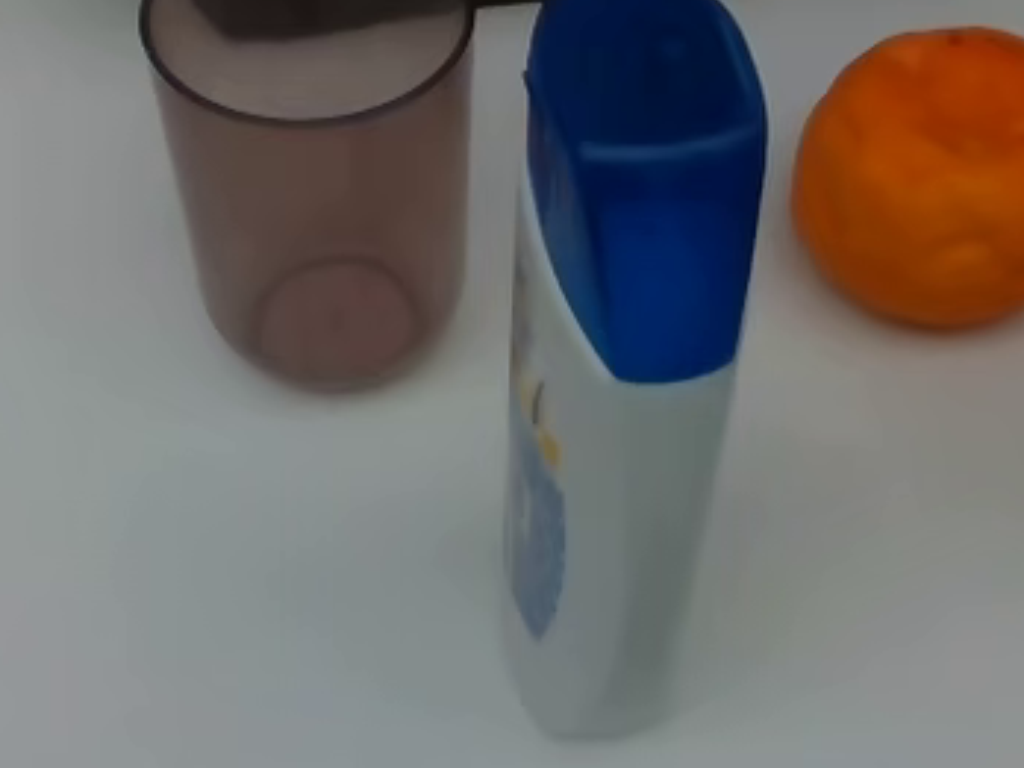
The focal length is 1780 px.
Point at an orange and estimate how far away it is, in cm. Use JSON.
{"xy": [951, 175], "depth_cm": 40.9}
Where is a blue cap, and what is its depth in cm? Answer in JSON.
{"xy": [645, 83], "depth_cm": 26.2}
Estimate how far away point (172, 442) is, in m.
0.43
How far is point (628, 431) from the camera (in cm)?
28.5
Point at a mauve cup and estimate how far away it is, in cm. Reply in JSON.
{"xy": [304, 33], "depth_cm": 40.9}
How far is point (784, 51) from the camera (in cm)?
50.9
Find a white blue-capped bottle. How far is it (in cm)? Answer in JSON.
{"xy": [645, 145], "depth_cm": 25.4}
